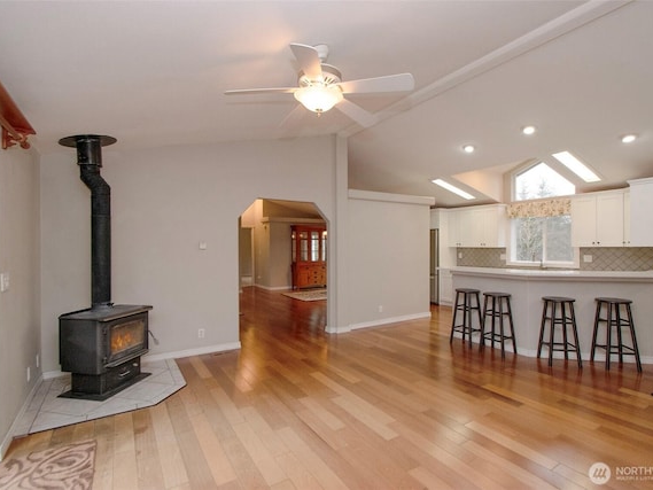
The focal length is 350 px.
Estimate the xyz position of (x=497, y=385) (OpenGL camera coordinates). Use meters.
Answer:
(1.71, -1.40, -3.54)

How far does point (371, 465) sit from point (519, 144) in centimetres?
463

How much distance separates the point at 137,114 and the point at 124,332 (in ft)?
6.86

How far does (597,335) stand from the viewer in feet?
13.9

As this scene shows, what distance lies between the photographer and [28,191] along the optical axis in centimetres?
323

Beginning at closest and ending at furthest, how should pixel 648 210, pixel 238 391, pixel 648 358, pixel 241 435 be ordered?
pixel 241 435, pixel 238 391, pixel 648 358, pixel 648 210

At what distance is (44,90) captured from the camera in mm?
2230

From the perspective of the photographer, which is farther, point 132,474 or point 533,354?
point 533,354

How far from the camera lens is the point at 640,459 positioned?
2295mm

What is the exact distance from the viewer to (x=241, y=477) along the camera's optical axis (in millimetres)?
2169

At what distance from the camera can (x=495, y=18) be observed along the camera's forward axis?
2576mm

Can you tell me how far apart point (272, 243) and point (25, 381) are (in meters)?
7.75

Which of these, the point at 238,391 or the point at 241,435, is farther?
the point at 238,391

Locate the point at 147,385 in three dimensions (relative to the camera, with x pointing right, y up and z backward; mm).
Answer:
(-1810, -1416, -3584)

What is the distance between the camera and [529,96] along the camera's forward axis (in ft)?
13.1

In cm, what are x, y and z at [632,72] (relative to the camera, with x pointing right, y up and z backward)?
(292, 164, -337)

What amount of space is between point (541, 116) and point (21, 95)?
505cm

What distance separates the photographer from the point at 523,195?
718 cm

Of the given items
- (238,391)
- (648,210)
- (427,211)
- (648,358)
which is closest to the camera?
(238,391)

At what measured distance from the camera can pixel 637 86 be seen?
354 centimetres

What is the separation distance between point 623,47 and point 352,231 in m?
3.88

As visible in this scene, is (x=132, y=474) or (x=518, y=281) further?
(x=518, y=281)

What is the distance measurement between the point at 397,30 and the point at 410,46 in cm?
37
